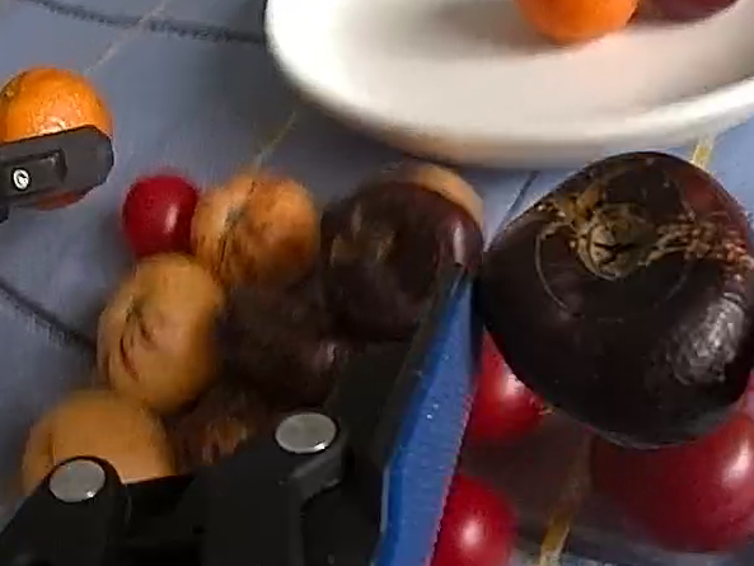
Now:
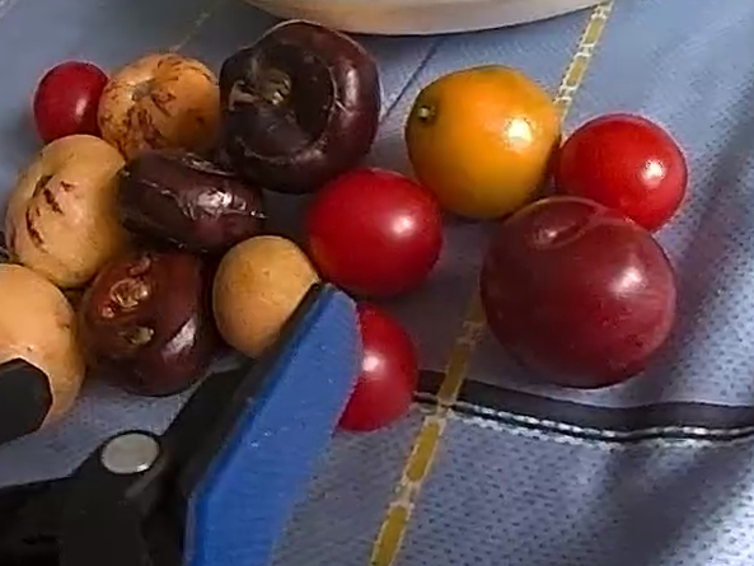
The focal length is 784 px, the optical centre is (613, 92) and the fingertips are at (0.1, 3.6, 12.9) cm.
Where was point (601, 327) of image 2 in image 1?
[707, 501]
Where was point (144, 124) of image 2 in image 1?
[238, 252]
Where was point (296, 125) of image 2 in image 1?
[399, 284]
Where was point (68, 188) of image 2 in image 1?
[162, 321]
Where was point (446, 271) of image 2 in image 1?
[551, 427]
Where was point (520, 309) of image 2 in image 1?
[626, 476]
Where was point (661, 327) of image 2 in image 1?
out of view
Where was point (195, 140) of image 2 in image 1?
[290, 270]
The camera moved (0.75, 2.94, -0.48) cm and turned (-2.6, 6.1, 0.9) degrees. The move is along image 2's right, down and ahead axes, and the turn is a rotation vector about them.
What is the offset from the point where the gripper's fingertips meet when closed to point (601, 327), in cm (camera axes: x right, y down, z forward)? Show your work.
Match in image 1: (707, 501)
Lens distortion: too large to triangulate
Estimated depth ≈ 14.3 cm
Right of the camera = (x − centre x) × depth ÷ focal length = (601 − 613) × 14.3 ÷ 784 = -0.2 cm
Down from the camera = (y − centre y) × depth ÷ focal length = (327 − 92) × 14.3 ÷ 784 = 4.3 cm
Offset = (right, down, depth) − fingertips = (-0.2, 4.3, 14.3) − (0.1, 3.6, 12.9) = (-0.3, 0.7, 1.4) cm
Would the fingertips close on that exact spot? maybe
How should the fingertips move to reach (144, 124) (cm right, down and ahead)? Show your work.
Match in image 1: (238, 252)
Lens distortion: too large to triangulate
Estimated depth ≈ 19.5 cm
Right of the camera ≈ -13.4 cm
Down from the camera ≈ 0.9 cm
Offset = (right, down, depth) − fingertips = (-13.4, 0.9, 19.5) − (0.1, 3.6, 12.9) = (-13.5, -2.7, 6.6) cm
Would the fingertips close on that exact spot? no
